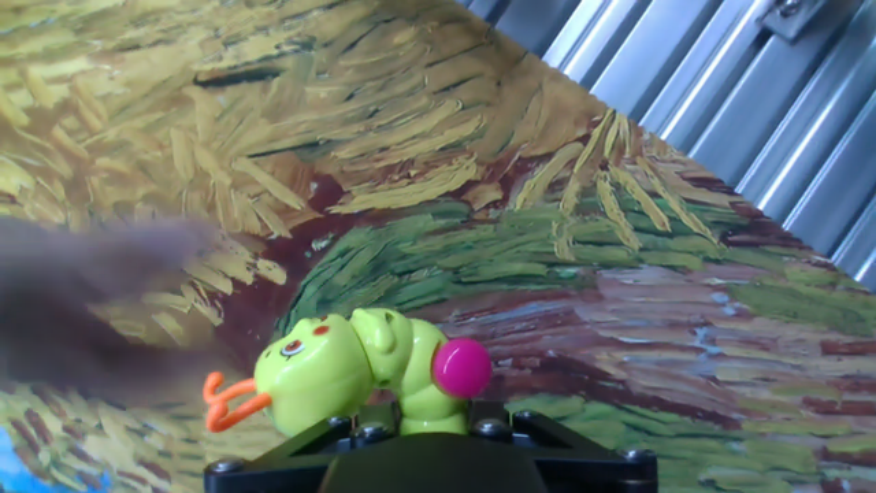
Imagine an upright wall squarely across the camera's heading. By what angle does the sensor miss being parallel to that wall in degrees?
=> Approx. 87 deg.
